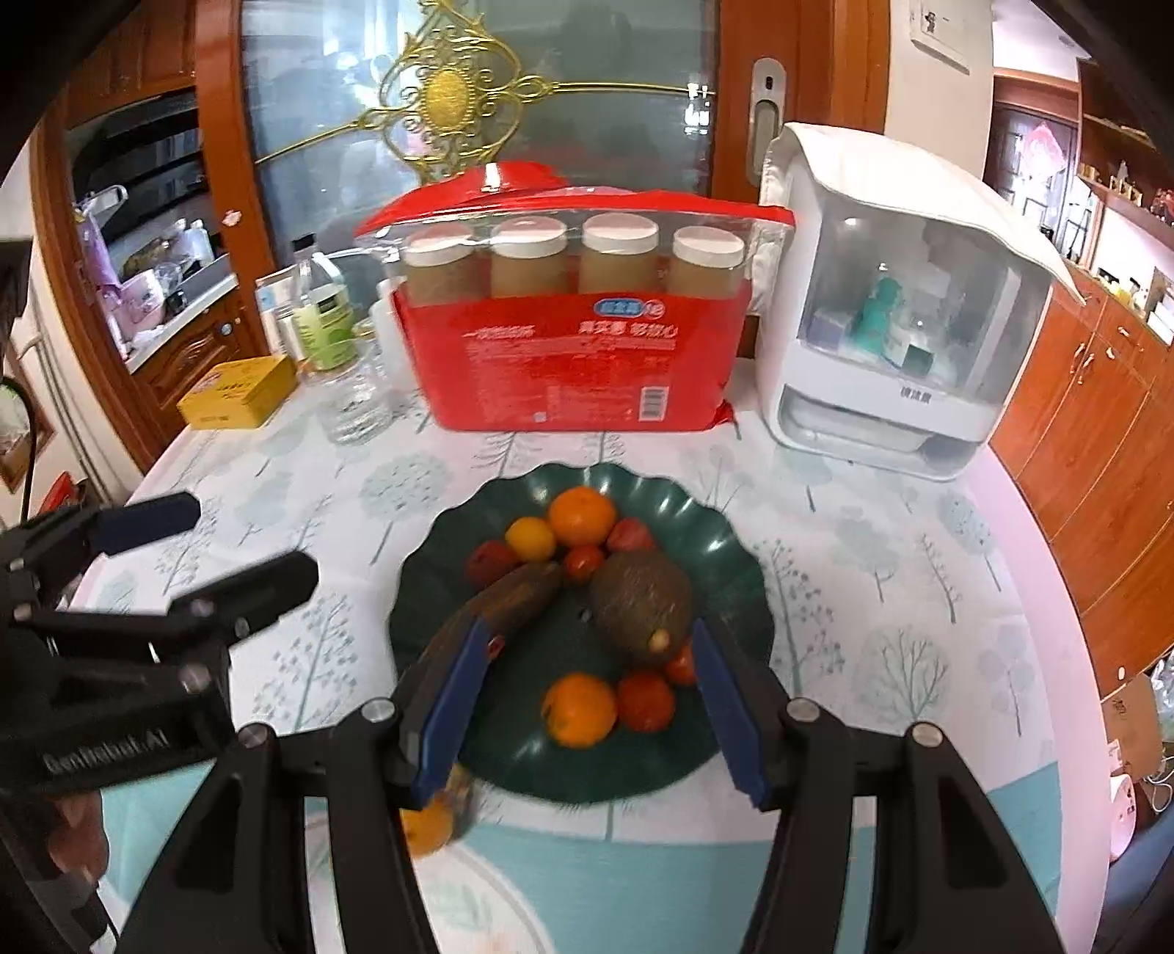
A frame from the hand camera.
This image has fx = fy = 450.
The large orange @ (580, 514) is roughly 2 inches across.
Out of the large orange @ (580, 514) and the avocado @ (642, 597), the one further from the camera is the large orange.
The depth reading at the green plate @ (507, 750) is 9 inches.
